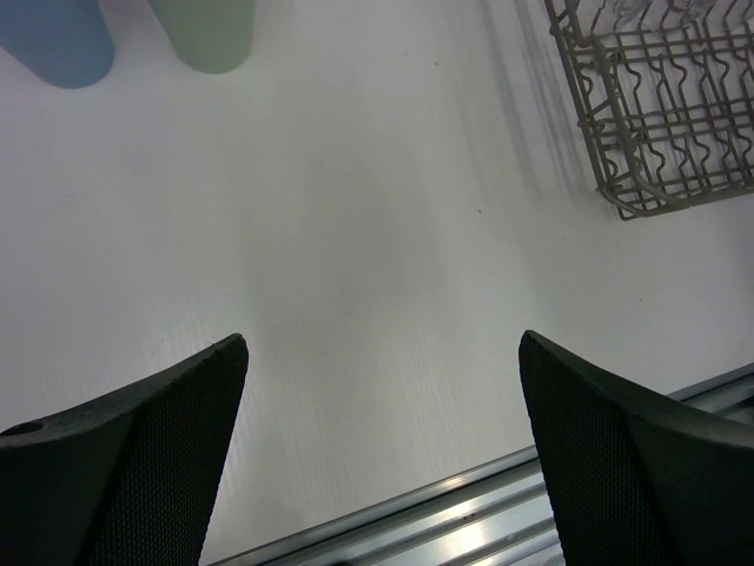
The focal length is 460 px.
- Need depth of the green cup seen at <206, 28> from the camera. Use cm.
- 30.2 centimeters
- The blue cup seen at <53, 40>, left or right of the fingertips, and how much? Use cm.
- Left 20.1 centimeters
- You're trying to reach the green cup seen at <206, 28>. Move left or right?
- Left
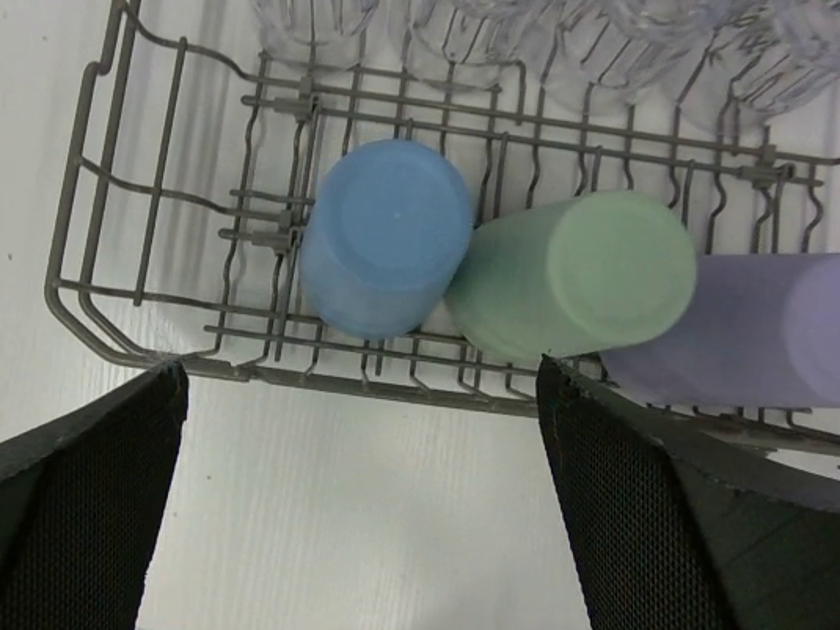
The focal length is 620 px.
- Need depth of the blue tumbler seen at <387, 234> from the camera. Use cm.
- 22.9 centimeters
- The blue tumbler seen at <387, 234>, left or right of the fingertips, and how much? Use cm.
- Right 1.0 centimeters
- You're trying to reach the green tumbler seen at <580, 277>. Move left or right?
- Right
